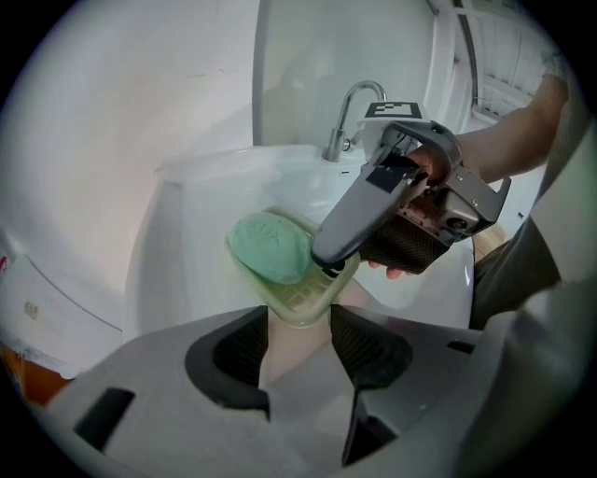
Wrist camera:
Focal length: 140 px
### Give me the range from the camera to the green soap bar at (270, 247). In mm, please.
115mm

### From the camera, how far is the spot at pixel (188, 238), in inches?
5.7in

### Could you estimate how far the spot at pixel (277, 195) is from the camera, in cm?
33.0cm

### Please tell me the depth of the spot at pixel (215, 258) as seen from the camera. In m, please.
0.129m

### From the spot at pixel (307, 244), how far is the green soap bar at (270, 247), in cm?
3.1cm

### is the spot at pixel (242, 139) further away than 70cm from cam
no

